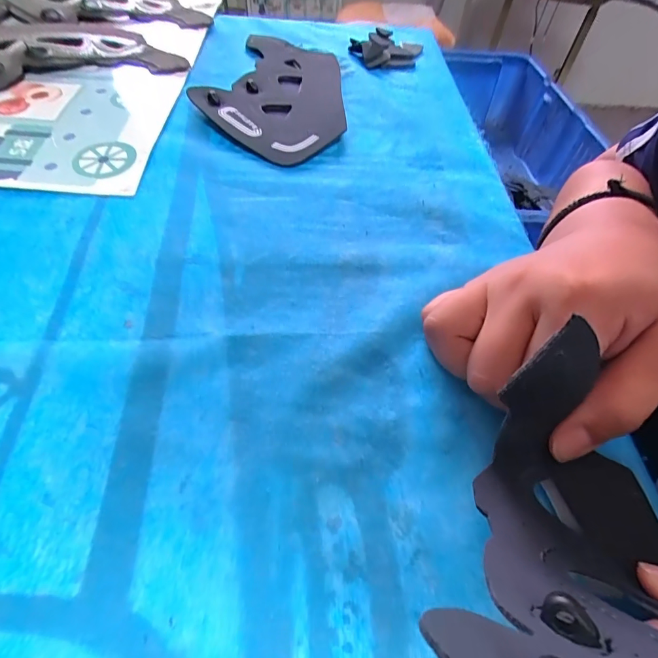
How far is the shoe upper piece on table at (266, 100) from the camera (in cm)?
33.3
